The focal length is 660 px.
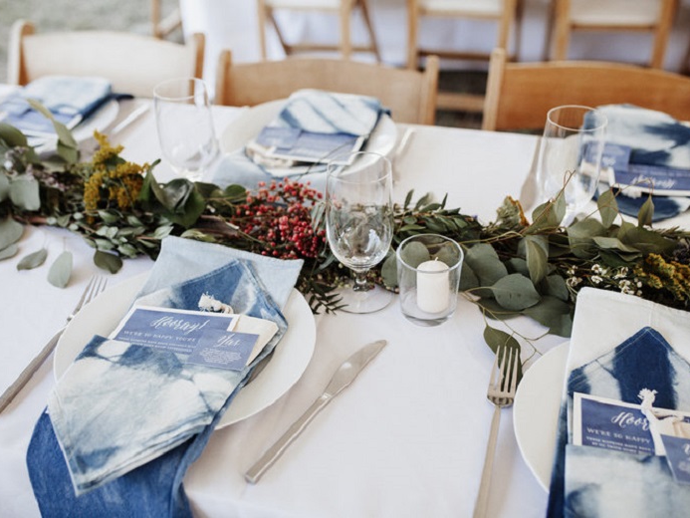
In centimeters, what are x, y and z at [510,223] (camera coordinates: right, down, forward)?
(25, -5, 99)

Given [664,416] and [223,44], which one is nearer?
[664,416]

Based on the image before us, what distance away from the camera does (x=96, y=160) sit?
1100mm

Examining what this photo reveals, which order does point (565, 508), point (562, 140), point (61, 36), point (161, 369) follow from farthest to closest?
point (61, 36)
point (562, 140)
point (161, 369)
point (565, 508)

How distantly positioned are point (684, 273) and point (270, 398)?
0.54 m

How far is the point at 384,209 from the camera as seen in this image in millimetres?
876

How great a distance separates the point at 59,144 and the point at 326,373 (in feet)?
2.34

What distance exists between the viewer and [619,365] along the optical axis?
0.75 m

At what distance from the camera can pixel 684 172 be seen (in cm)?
117

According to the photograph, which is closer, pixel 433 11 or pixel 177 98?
pixel 177 98

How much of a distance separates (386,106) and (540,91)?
36 centimetres

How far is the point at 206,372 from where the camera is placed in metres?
0.77

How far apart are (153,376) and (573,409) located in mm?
469

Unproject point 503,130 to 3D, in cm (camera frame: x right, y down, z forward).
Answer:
(41, -33, 170)

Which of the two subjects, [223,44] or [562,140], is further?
[223,44]

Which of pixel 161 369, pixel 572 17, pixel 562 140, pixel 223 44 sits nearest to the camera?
pixel 161 369

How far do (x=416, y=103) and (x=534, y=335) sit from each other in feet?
2.73

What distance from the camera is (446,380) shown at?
825 mm

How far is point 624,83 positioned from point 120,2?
4.11 meters

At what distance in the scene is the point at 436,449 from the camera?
0.73 meters

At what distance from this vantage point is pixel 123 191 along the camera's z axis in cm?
107

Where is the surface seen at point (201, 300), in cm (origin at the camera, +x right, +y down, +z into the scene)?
(-19, 5, 89)

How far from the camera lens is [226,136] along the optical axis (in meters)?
1.33
